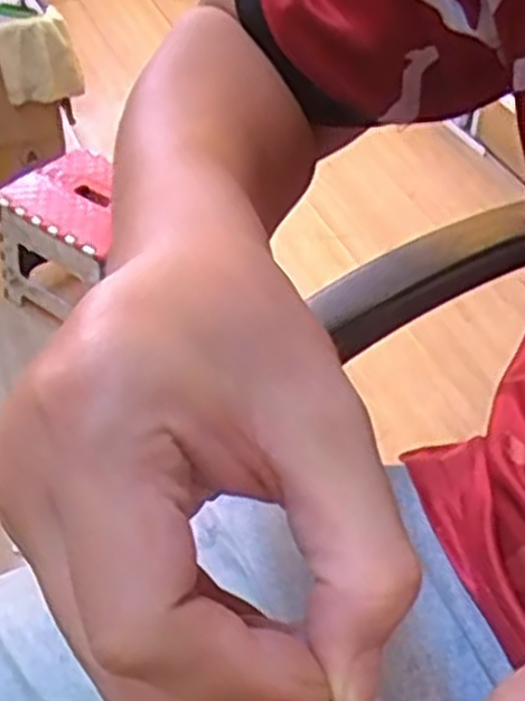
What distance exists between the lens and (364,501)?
7.59 inches

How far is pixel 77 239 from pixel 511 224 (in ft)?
2.95

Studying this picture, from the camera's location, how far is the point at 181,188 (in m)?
0.28

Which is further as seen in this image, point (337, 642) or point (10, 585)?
point (10, 585)

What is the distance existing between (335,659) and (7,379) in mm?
1288

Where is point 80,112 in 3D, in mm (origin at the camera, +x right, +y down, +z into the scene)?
(-372, -481, 1830)

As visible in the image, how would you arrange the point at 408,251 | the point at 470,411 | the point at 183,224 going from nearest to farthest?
the point at 183,224
the point at 408,251
the point at 470,411

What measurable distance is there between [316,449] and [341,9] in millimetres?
227

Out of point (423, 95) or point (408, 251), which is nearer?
point (423, 95)

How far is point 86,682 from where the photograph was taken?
0.43m

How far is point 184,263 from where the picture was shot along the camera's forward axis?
220 millimetres

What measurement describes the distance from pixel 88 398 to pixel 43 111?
1660mm

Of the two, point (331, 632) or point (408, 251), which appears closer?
point (331, 632)

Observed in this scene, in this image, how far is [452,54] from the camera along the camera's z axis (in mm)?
359

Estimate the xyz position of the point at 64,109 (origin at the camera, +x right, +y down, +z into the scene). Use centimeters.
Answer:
(-39.0, -47.1, 176.5)

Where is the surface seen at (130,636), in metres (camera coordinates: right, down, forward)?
(-0.025, 0.054, 0.165)

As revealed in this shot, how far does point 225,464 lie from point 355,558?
3.4 cm

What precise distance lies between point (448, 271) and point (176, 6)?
2396 millimetres

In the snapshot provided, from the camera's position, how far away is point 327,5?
1.191 feet

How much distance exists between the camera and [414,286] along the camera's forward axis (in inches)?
21.04

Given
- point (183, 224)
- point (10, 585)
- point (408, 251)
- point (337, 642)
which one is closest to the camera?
point (337, 642)

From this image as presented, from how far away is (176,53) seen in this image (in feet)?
1.30

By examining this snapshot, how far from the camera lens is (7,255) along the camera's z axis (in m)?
1.47
